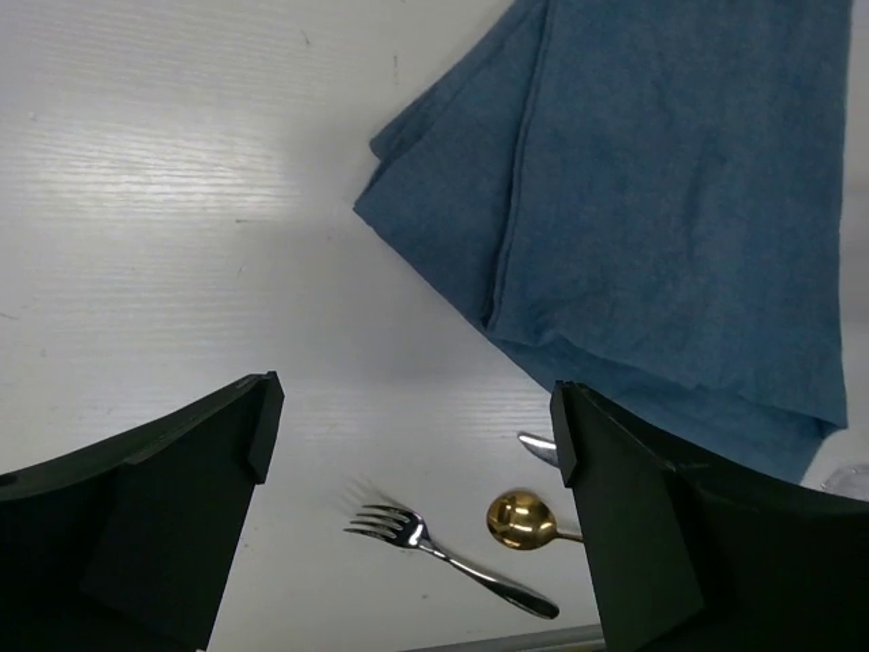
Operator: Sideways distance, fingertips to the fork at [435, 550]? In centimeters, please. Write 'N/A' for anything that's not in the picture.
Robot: 0.6 centimetres right
